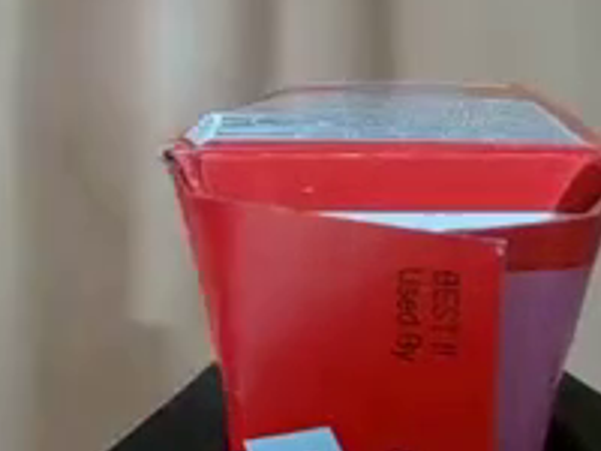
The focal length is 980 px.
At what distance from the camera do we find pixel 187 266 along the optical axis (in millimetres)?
326

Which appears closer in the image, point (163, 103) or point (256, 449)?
point (256, 449)

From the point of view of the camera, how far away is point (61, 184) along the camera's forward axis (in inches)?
12.64

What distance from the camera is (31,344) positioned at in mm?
311

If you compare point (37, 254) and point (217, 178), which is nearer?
point (217, 178)

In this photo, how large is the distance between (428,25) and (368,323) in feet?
0.849

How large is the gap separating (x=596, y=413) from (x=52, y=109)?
10.42 inches

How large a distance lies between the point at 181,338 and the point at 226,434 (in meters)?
0.242

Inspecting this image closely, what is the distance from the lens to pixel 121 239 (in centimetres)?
32.3

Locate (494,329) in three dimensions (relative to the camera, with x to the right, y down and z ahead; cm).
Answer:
(1.5, 0.8, 7.7)

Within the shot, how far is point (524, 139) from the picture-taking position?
0.080 metres

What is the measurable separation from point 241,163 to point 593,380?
254 millimetres

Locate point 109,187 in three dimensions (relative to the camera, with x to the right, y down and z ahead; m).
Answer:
(-0.064, -0.012, 0.325)

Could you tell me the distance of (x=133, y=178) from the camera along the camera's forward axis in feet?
1.073

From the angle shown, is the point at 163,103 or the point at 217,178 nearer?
the point at 217,178

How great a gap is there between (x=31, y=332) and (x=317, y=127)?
246mm

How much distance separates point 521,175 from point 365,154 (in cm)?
1.2

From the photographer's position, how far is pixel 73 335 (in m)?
0.315

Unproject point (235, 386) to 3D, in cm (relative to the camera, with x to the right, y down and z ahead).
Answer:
(-0.5, 1.4, 8.2)

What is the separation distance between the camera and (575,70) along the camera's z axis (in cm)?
32.6

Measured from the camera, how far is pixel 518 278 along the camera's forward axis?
76 mm
